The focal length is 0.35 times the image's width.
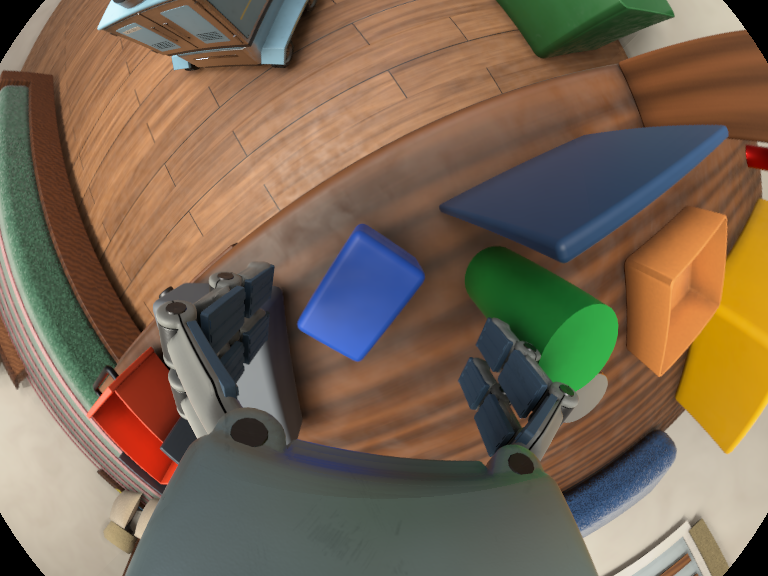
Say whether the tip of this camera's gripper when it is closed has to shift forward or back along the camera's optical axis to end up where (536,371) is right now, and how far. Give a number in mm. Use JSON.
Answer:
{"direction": "back", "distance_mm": 49}

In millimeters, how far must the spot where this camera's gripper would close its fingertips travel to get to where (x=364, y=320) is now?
46

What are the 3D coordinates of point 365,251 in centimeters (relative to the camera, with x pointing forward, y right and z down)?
(17.4, -1.2, -2.4)

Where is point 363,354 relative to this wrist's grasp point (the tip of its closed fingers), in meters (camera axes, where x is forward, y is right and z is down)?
(0.056, -0.011, 0.028)

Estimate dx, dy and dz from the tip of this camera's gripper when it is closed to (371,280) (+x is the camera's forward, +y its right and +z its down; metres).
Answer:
(0.034, -0.004, -0.029)

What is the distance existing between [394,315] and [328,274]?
5.5cm

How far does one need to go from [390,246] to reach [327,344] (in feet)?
0.288

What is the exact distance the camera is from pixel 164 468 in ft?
0.892

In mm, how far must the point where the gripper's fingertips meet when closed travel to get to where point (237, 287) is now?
77

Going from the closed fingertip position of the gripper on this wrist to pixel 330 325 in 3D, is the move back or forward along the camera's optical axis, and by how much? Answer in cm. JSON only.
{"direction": "forward", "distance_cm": 4.6}

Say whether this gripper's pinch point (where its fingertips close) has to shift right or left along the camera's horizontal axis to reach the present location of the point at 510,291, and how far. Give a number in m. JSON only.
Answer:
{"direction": "right", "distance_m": 0.085}

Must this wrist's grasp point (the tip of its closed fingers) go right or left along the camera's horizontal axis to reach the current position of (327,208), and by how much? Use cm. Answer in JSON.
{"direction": "left", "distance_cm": 4.2}

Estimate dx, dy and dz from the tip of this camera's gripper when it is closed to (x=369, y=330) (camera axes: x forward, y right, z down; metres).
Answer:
(0.048, -0.006, 0.008)

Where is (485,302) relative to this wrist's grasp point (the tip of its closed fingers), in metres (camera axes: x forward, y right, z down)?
(0.040, 0.079, -0.013)

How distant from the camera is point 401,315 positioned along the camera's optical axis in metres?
0.247

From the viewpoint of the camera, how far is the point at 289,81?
30.09 inches

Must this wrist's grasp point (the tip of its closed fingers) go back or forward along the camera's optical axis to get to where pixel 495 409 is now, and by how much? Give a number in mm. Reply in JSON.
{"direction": "back", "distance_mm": 34}

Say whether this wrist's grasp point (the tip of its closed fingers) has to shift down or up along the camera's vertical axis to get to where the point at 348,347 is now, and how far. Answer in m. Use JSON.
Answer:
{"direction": "down", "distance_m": 0.022}

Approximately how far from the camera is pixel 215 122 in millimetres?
797

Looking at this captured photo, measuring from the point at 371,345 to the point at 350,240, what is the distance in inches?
3.17
